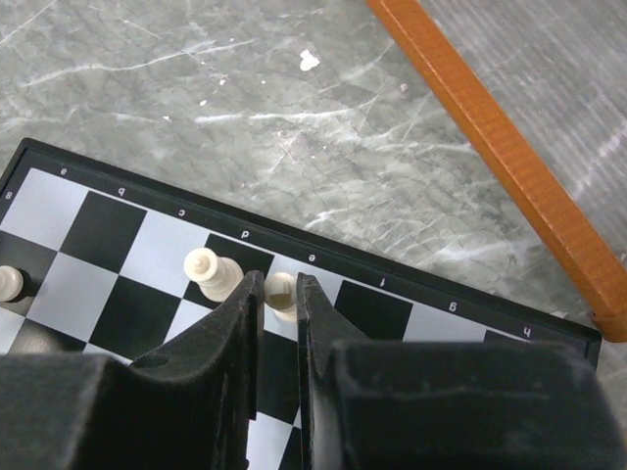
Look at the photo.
Question: i need the depth for the surface at (545, 400)
A: 3 cm
B: 6 cm
Answer: A

Question: Along the viewing direction, how far away is the surface at (124, 76)?
A: 33 cm
B: 23 cm
Answer: B

Question: Going by depth from the camera, is the surface at (138, 278) the nearer one relative to the surface at (421, 151)?
A: Yes
B: No
Answer: A

Question: What's the camera depth reading for the surface at (606, 92)?
A: 22 cm
B: 53 cm
C: 35 cm
Answer: A

Question: Quick one: depth of the surface at (29, 71)?
A: 23 cm
B: 12 cm
Answer: A

Question: Has the surface at (291, 210) got more than 8.6 cm of space between it and the camera?
A: No
B: Yes
Answer: B

Question: Measure the straight-line distance from the surface at (421, 151) to the surface at (29, 71).
A: 22 cm
B: 36 cm
Answer: A

